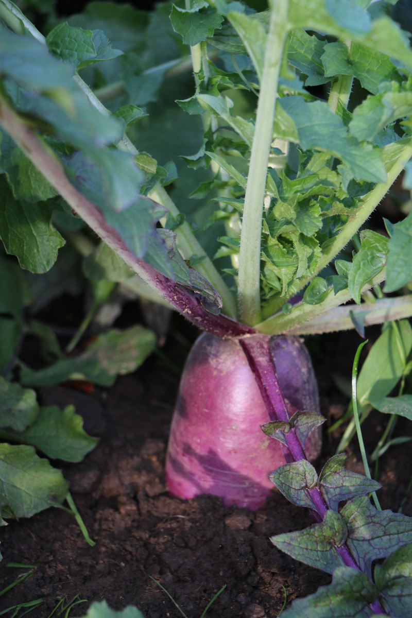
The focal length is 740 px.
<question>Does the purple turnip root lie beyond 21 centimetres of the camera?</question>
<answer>Yes</answer>
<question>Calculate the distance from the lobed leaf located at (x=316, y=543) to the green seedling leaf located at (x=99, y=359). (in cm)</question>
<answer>22</answer>
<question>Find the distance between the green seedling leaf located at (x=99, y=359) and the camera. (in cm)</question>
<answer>47</answer>
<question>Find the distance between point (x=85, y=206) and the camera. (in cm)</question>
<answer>29</answer>
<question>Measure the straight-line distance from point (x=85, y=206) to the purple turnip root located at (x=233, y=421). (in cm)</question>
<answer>14</answer>
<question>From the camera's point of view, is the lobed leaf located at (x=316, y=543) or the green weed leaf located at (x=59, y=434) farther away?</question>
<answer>green weed leaf</answer>
